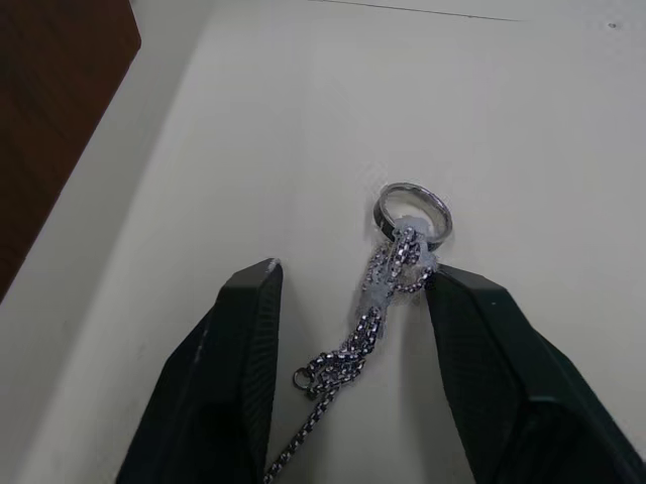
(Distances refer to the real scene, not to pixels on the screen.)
As the crow flies, the spot at (x=81, y=73) to the spot at (x=397, y=252) is 11.1 centimeters.
From the viewpoint of this photo, the spot at (x=103, y=81) is 13.3 centimeters away.
The photo places the spot at (x=391, y=251) at a depth of 10.2 centimeters.
The spot at (x=397, y=252) has a depth from the camera of 9.9 centimeters.
The distance between the camera and the spot at (x=241, y=264) comes out to 10.4 centimeters.
Relative to the camera, the spot at (x=384, y=331) sits at a depth of 9.5 centimeters.
Measured from the camera, the spot at (x=312, y=324) is 9.6 centimeters away.
The distance from the camera to the spot at (x=81, y=73) is 12.1 centimeters.
